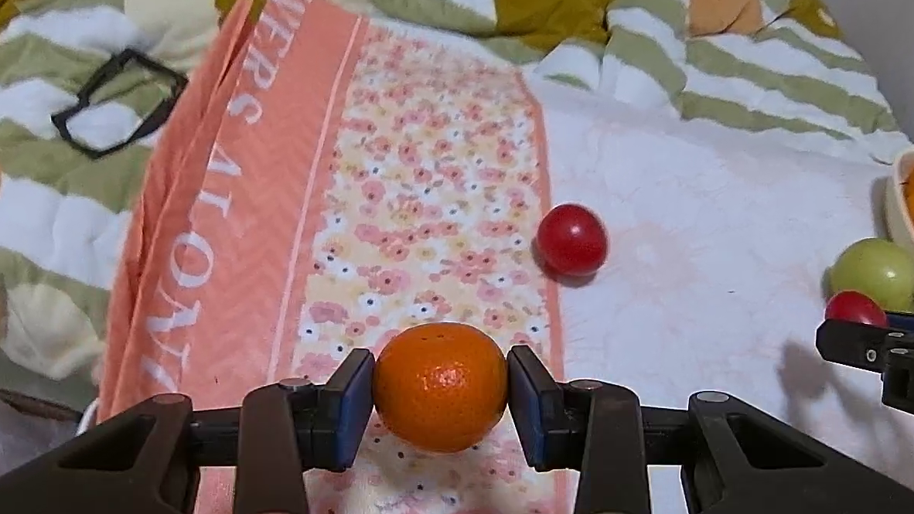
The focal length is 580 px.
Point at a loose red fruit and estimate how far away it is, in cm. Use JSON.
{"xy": [571, 239], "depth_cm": 24.6}
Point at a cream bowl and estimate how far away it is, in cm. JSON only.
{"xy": [907, 207], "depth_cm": 30.8}
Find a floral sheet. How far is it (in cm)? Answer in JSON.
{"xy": [443, 188], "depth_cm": 27.6}
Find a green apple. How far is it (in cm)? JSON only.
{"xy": [874, 273], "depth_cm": 25.0}
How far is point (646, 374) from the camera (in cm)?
23.8
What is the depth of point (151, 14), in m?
0.546
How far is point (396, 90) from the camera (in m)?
0.309
